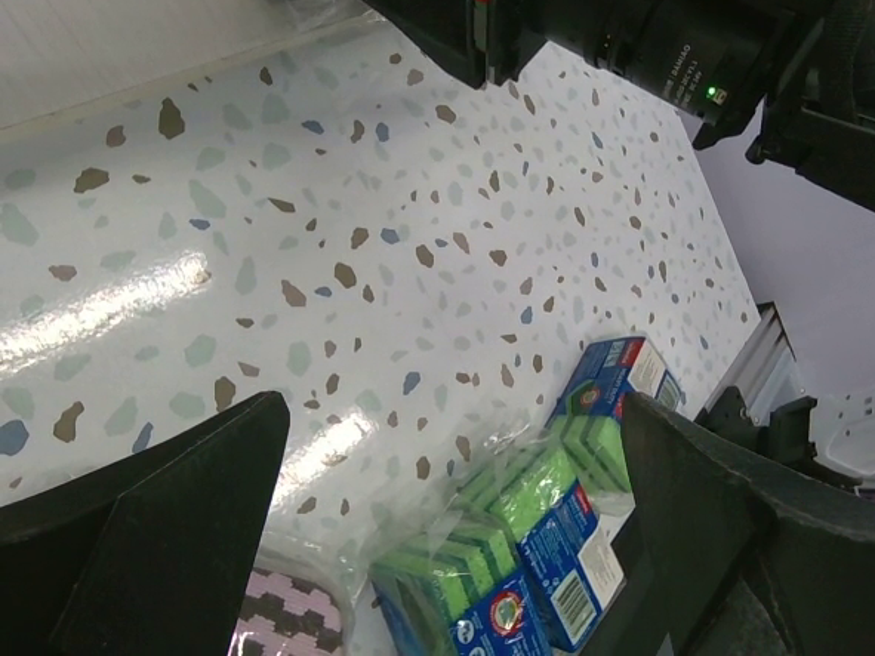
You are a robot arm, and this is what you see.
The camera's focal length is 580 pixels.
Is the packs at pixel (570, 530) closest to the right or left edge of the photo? right
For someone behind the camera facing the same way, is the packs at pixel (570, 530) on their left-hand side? no
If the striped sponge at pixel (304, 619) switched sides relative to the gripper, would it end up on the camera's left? no
